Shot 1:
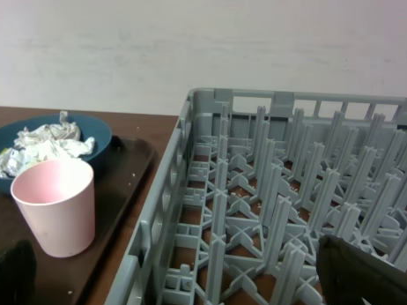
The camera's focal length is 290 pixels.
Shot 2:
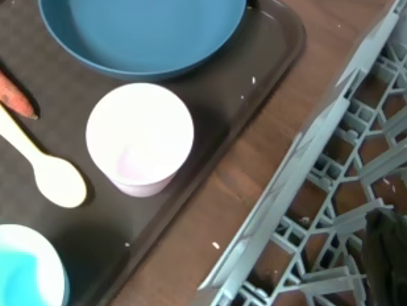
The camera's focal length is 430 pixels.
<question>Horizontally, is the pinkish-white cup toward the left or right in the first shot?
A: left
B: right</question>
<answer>A: left</answer>
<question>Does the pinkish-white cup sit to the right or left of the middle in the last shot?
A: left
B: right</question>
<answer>A: left</answer>
